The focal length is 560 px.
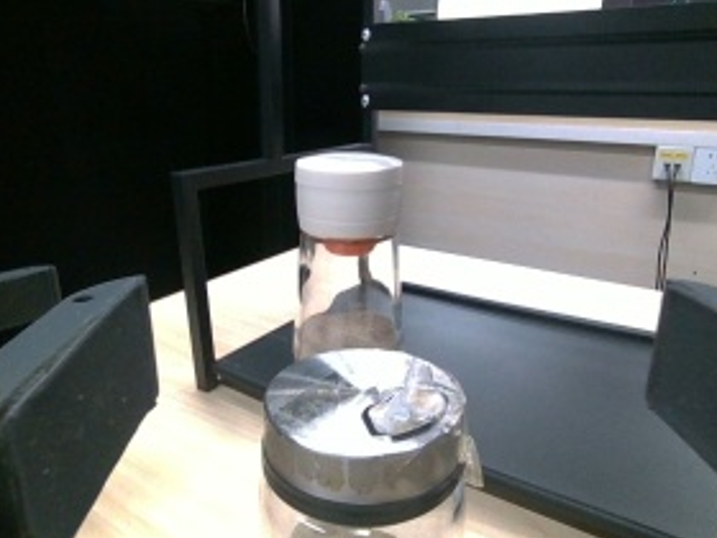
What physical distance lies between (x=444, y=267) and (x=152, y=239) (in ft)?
3.140

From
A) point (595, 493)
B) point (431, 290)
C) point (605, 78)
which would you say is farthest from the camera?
point (431, 290)

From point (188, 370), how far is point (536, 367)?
263mm

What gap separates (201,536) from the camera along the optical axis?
270mm

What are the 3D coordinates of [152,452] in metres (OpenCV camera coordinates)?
(-0.124, 0.110, 0.334)

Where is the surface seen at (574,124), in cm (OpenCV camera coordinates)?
(60.8, -40.7, 157.9)

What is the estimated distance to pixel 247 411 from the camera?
0.379 meters

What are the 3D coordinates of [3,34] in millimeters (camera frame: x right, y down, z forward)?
(-683, -451, 1055)

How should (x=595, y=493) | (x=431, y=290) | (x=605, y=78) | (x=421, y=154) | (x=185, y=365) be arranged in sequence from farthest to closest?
(x=421, y=154) > (x=431, y=290) > (x=185, y=365) > (x=605, y=78) > (x=595, y=493)

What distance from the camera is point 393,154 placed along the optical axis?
1936 mm

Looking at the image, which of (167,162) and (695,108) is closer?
(695,108)

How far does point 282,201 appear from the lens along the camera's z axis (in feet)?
5.580

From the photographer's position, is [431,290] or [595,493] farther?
[431,290]

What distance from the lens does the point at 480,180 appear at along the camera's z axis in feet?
5.851

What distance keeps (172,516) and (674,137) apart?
1550mm

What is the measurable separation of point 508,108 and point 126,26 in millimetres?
1156

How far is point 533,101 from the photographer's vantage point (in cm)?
38.3

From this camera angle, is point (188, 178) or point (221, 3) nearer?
point (188, 178)

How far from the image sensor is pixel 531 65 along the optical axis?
1.232 ft

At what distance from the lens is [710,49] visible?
0.316 meters

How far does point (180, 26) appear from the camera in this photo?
1.377 m

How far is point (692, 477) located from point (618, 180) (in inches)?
56.03

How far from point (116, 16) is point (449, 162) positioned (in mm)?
1050
